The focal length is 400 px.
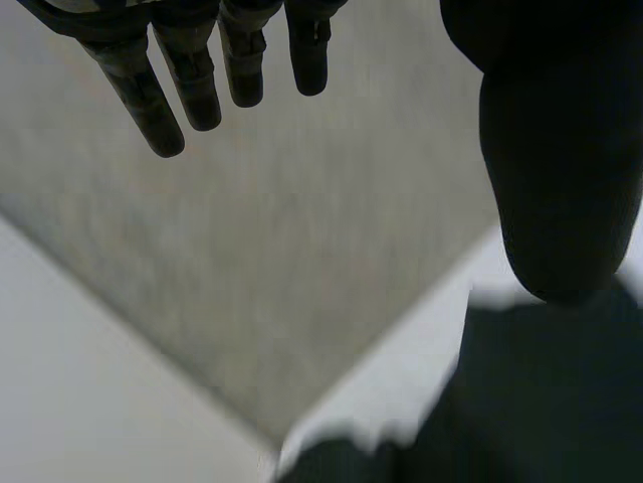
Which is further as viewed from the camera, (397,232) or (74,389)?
(397,232)

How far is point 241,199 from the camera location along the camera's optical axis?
567 millimetres

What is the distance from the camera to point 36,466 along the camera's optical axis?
38.4 cm

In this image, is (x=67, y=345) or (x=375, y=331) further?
(x=375, y=331)

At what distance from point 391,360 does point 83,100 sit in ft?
1.802

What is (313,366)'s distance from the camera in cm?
61.9

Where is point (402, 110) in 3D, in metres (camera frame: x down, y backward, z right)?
(-0.201, -0.587, 0.119)

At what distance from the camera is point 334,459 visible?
35.6 cm

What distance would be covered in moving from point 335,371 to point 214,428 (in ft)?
0.642

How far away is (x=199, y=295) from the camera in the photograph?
57.6cm

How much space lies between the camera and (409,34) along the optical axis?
0.574m

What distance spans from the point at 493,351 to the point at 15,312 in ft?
1.735

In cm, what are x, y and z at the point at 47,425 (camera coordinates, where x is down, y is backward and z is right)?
(19.0, -41.2, -29.0)

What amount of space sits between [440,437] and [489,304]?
14.4 cm

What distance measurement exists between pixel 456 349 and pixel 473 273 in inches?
5.71

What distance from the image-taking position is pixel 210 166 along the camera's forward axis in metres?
0.554

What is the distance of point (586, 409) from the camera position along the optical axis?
0.285 m

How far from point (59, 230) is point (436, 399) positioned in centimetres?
52.4

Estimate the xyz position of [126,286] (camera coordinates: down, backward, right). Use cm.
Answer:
(5.9, -55.8, -27.9)

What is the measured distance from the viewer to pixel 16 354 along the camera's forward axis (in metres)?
0.429

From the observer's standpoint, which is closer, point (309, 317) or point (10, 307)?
point (10, 307)
